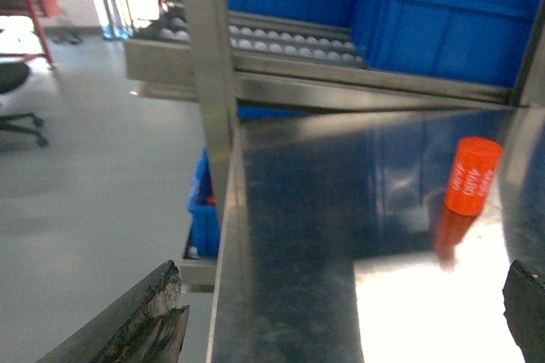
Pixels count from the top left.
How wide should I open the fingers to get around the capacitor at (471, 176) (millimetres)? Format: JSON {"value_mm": 45}
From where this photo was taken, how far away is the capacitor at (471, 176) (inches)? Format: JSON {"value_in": 17.0}
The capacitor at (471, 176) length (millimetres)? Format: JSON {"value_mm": 94}
